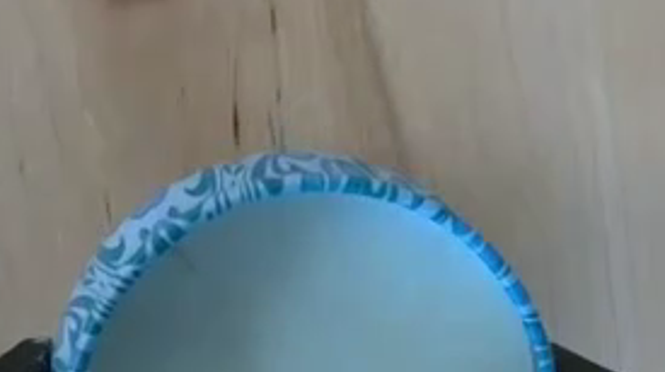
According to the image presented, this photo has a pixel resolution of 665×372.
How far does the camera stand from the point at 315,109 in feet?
0.40

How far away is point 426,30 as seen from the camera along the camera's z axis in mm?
125

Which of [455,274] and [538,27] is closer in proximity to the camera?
[455,274]

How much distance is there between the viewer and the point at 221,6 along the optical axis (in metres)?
0.12

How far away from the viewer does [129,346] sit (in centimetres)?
9.1

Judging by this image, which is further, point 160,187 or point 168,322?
point 160,187

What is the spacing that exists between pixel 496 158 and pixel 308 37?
3.5 cm

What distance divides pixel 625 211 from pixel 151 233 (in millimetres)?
82

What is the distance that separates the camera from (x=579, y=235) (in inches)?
5.23

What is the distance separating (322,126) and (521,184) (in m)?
0.03

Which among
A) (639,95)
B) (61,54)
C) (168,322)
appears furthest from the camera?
(639,95)

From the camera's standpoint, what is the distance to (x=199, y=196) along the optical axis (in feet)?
0.30

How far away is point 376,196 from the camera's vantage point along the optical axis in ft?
0.31

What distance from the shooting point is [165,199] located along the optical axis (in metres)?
0.09

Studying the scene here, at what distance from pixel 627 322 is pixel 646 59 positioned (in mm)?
42

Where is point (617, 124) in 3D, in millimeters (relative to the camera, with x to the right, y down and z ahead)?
(44, -9, 133)

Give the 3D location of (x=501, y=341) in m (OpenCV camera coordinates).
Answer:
(0.020, 0.019, 0.098)

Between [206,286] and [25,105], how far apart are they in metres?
0.04

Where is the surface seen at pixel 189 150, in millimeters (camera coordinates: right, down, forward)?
(-22, -5, 118)

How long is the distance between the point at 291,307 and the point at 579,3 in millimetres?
70

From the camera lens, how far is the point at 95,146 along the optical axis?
114mm

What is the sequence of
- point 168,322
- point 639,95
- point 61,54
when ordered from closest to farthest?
point 168,322 < point 61,54 < point 639,95

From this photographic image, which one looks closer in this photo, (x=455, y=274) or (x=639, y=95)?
(x=455, y=274)
